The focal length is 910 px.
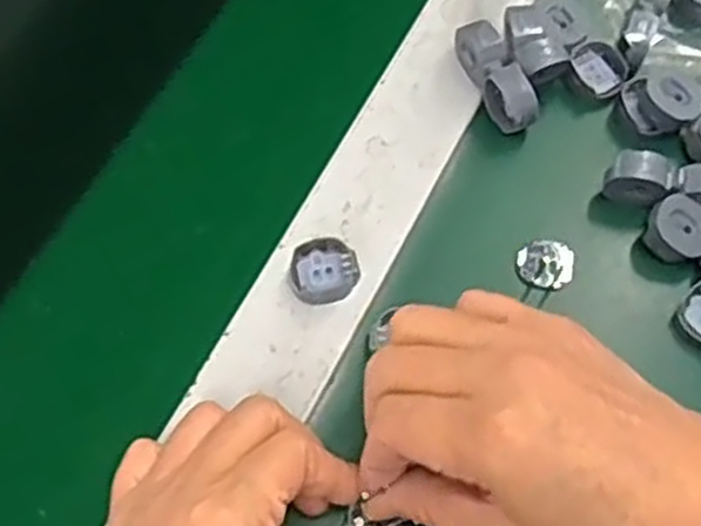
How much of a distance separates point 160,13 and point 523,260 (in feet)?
2.474

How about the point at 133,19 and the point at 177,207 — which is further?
the point at 133,19

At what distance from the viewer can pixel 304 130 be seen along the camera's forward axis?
44.8 centimetres

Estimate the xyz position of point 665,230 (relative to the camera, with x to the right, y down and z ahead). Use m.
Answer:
(0.134, -0.014, 0.381)

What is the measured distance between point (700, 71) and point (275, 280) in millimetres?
228

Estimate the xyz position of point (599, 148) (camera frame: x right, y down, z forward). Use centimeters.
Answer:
(11.8, -5.4, 42.6)

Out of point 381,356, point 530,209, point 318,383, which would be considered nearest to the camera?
point 381,356

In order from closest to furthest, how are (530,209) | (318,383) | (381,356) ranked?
(381,356) < (318,383) < (530,209)

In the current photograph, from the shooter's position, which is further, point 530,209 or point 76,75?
point 76,75

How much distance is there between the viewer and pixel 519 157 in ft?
1.386

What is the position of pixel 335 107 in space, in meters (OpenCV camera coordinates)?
(-0.008, -0.077, 0.454)

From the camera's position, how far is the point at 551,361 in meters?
0.292

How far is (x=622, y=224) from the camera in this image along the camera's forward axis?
15.92 inches

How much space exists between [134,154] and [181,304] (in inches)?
2.96

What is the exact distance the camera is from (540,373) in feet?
0.932

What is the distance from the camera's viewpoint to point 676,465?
279 mm

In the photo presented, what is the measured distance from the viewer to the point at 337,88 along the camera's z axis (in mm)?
459

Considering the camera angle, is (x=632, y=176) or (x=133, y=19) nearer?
(x=632, y=176)

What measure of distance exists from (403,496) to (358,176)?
15.4 centimetres

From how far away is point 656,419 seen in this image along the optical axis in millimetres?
289

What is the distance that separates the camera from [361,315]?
382mm

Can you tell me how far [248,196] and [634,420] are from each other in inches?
8.82

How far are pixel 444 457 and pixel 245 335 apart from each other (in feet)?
0.413
